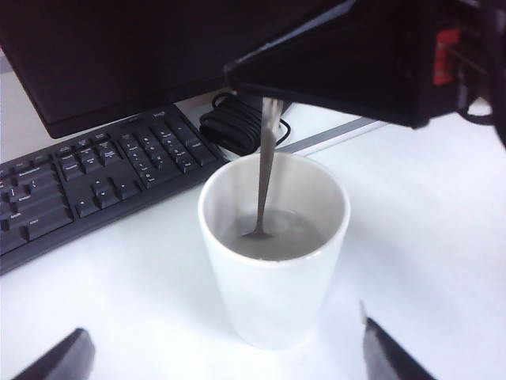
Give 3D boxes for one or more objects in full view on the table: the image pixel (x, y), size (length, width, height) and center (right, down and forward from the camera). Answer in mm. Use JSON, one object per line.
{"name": "white cup", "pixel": [271, 305], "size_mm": [81, 80, 125], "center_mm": [13, 50, 242]}

